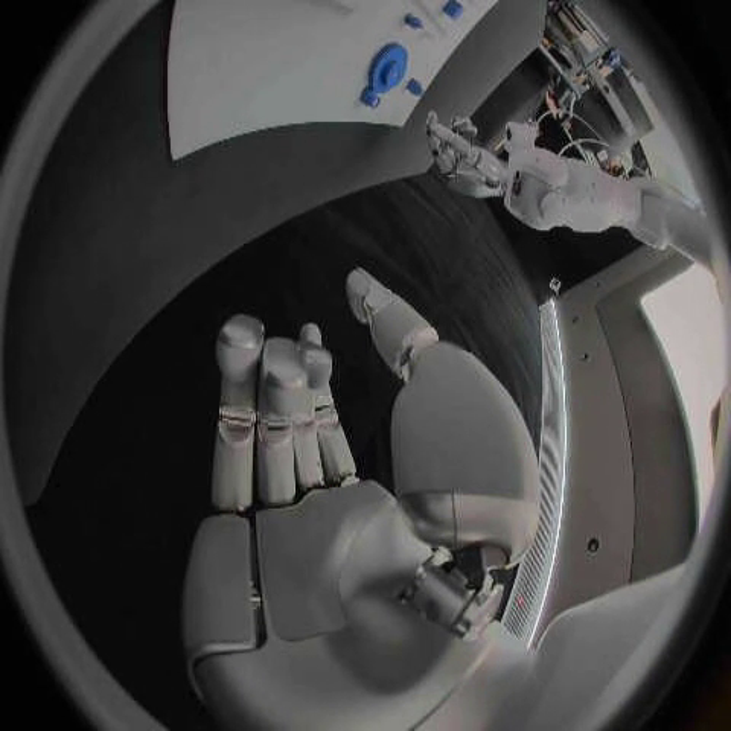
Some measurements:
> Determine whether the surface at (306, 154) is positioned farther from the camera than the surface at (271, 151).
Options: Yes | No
Yes
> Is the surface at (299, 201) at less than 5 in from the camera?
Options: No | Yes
No
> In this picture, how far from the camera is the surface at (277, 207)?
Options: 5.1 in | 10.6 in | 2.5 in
10.6 in
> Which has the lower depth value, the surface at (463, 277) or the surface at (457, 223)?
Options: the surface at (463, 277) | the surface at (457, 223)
the surface at (463, 277)
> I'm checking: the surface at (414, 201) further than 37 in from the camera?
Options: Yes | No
Yes
